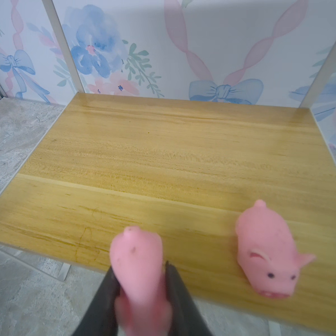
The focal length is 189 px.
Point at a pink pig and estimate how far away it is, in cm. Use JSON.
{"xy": [136, 255], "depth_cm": 8.2}
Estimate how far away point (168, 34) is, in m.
0.359
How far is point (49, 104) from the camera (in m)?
0.569
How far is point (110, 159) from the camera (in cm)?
18.9
